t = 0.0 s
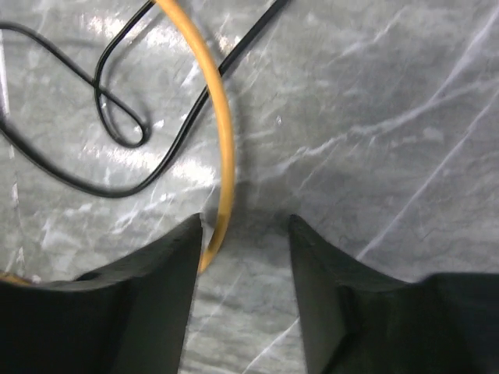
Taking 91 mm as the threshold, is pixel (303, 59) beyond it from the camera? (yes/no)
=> Yes
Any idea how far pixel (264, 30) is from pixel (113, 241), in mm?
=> 133 mm
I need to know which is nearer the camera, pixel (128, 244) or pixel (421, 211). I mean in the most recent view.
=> Pixel (421, 211)
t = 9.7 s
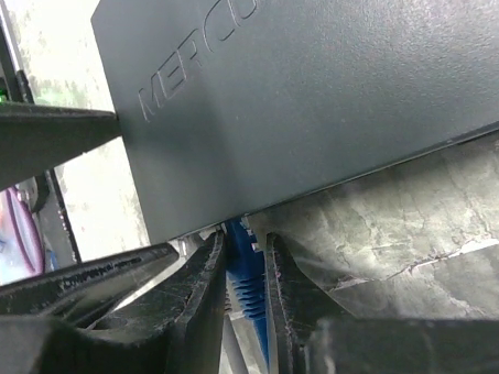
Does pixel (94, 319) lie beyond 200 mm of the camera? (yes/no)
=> No
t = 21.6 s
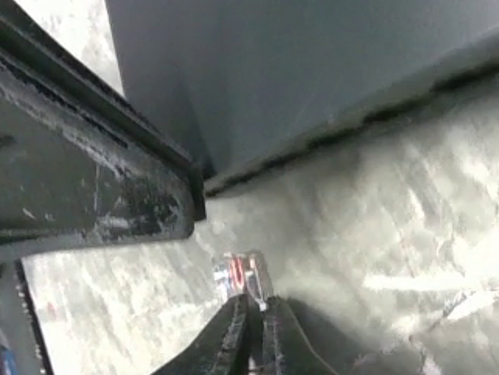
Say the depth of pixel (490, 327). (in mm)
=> 101 mm
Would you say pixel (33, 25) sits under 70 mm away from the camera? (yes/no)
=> No
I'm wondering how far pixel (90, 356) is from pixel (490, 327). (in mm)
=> 212 mm
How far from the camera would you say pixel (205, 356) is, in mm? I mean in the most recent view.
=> 101 mm
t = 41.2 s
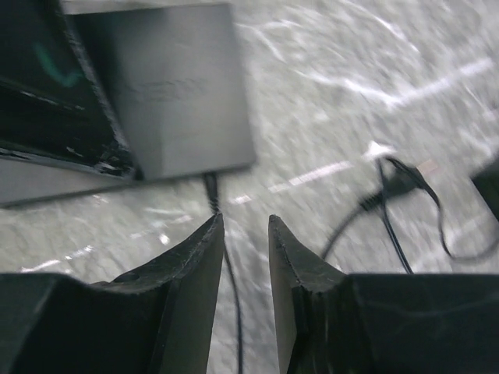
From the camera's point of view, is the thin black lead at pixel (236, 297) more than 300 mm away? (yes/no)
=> No
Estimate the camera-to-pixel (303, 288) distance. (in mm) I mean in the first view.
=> 101 mm
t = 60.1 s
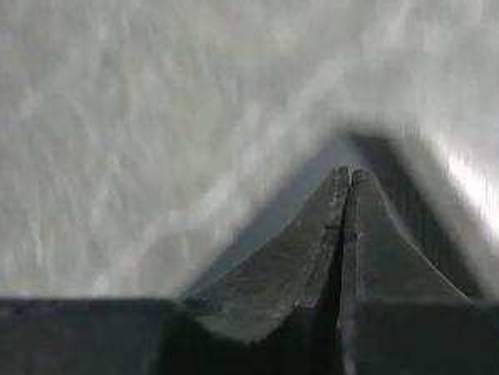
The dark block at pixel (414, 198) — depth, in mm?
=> 223 mm
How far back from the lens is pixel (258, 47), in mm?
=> 280 mm
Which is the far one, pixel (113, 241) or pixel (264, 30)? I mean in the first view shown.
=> Pixel (113, 241)
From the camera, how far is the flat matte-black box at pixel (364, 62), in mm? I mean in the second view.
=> 83 mm
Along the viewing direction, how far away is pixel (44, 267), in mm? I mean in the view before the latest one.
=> 186 mm
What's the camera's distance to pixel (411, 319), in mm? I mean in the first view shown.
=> 37 mm
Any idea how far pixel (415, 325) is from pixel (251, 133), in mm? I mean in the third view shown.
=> 48 mm
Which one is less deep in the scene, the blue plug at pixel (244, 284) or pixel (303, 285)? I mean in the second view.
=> Pixel (303, 285)
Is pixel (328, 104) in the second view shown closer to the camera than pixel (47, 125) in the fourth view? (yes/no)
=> Yes
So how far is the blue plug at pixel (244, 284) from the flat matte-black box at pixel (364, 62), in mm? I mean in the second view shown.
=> 83 mm
